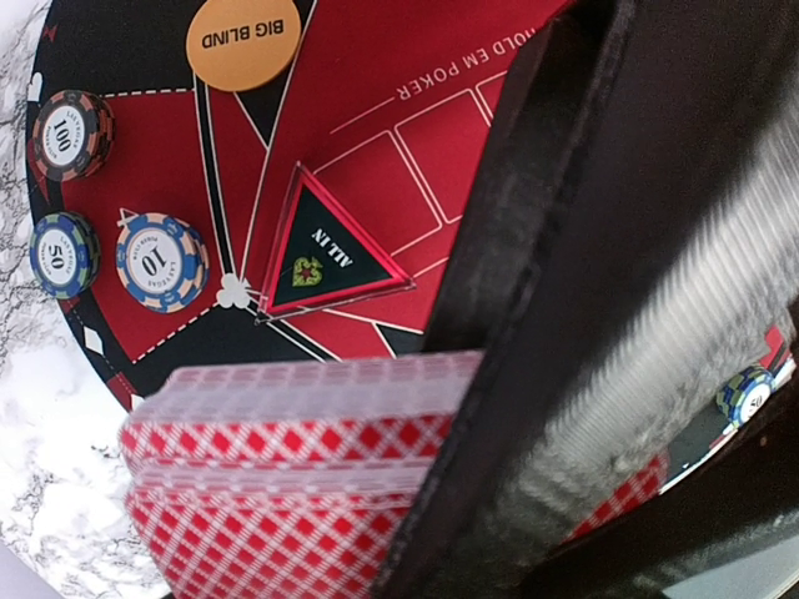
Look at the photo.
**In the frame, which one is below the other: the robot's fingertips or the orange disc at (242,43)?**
the robot's fingertips

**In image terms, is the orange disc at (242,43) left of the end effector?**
yep

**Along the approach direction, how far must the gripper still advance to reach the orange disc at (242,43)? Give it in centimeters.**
10.6

